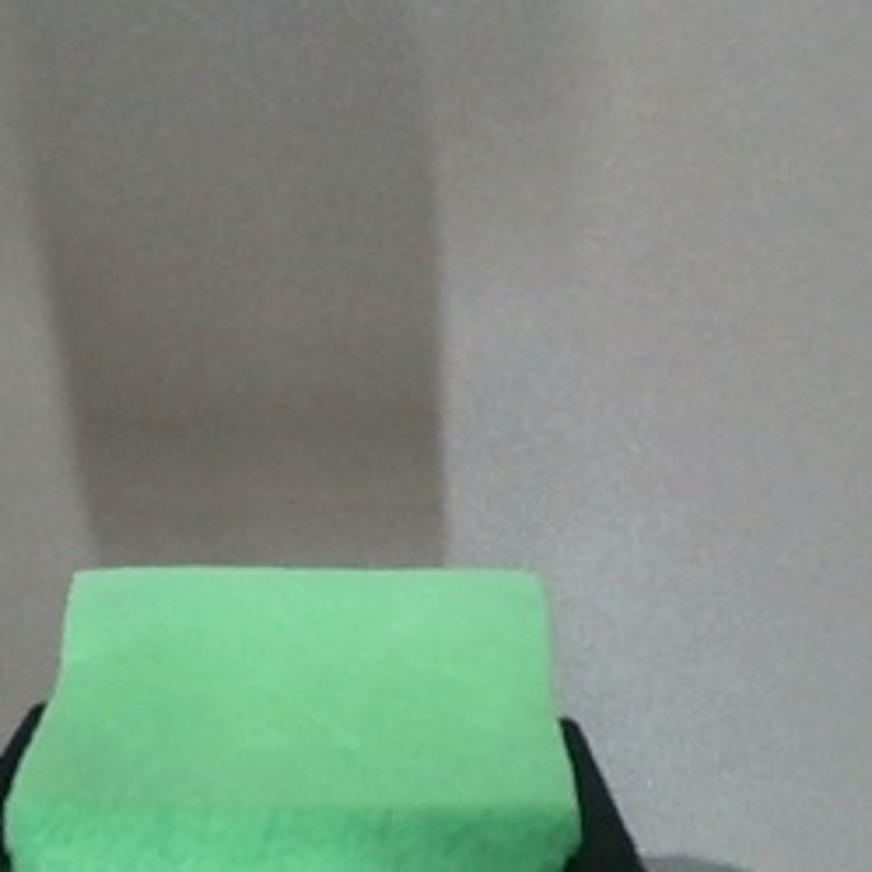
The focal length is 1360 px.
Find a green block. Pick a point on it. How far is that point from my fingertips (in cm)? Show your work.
Where the fingertips would meet: at (307, 825), depth ≈ 16.4 cm
Green block: at (292, 803), depth ≈ 12.4 cm
Ahead = object depth - fingertip depth = 12.4 - 16.4 = -4.0 cm
Right of the fingertips ≈ 0.1 cm
Down from the fingertips ≈ -1.7 cm
Distance = sqrt(ahead^2 + right^2 + down^2) = sqrt((-4.0)^2 + 0.1^2 + (-1.7)^2) = 4.3 cm
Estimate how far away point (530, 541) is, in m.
0.249
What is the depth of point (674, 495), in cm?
24.8
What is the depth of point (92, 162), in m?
0.236
